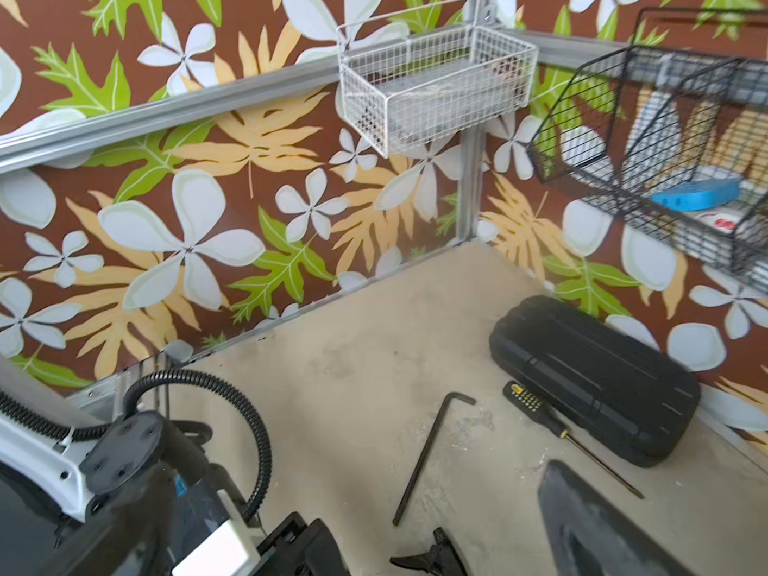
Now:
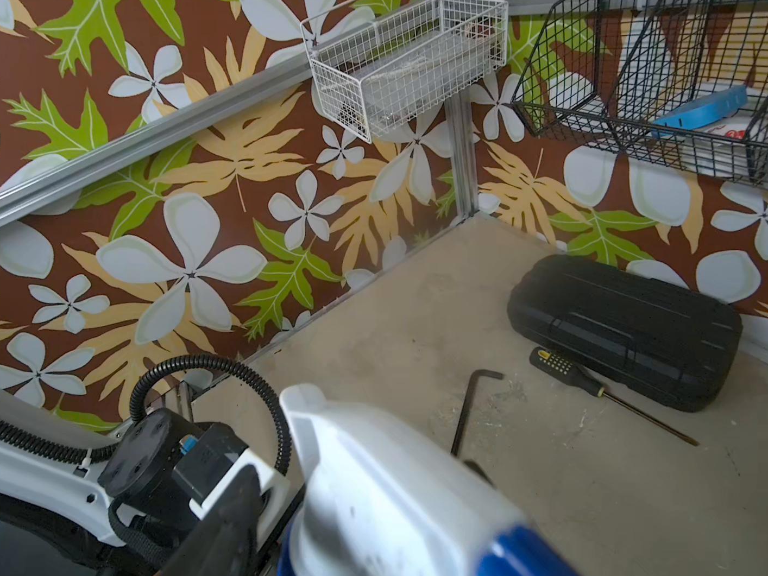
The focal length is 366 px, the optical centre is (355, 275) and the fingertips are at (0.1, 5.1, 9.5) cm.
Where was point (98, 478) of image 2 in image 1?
[78, 463]
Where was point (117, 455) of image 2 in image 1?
[102, 447]
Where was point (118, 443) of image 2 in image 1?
[102, 430]
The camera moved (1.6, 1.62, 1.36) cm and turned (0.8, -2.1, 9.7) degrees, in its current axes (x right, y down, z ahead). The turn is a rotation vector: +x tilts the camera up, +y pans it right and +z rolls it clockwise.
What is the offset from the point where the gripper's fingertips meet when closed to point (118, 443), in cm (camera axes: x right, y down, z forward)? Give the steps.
Match in image 1: (102, 430)
Lens distortion: small
Corrected for the turn = (102, 430) rotated by (-0.8, 2.1, -9.7) degrees = (149, 471)
Shift in x = 149 - 118 = 31 px
Pixels from centre = 149 - 355 = -206 px
Depth = (focal length * move right - pixels from centre * move ahead) / shift = (366 * 1.6 - (-206) * 1.36) / 31 = (585.6 - (-280.16)) / 31 = 865.76 / 31 = 27.9 cm
Right of the camera ~ -18.1 cm
Down from the camera ~ 12.0 cm
Offset = (right, down, depth) - fingertips = (-18.1, 12.0, 27.9) - (0.1, 5.1, 9.5) = (-18.2, 6.9, 18.4) cm
Is that point where the fingertips would close? no
